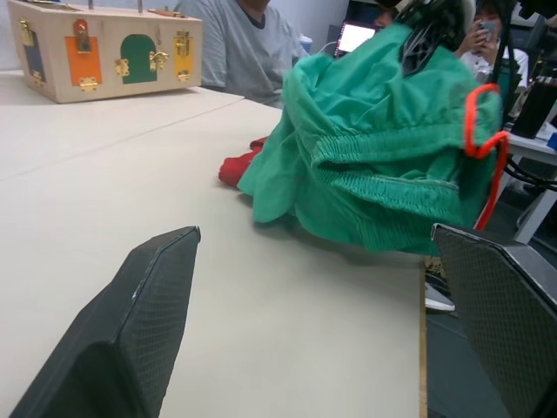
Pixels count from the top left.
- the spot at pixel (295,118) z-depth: 0.268 metres
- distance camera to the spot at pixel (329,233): 0.283 metres
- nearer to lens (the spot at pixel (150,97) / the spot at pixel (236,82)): The spot at pixel (150,97)
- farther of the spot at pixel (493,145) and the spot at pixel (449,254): The spot at pixel (493,145)
